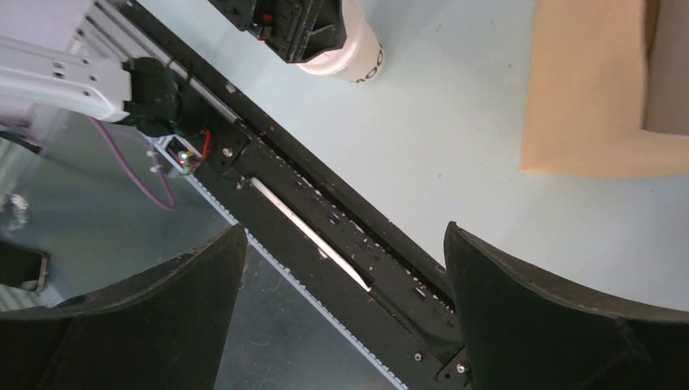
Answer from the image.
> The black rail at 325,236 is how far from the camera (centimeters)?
49.6 cm
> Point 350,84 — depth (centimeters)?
49.1 cm
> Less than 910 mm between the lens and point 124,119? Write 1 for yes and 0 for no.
1
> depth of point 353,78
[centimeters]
43.2 cm
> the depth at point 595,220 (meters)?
0.408 m
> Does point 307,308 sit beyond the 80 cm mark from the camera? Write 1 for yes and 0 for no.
0
